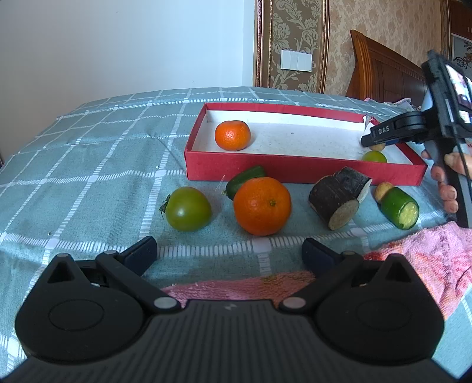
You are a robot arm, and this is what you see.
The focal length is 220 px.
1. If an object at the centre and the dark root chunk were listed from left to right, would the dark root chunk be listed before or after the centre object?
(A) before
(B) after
B
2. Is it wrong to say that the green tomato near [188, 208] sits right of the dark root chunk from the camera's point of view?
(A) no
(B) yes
B
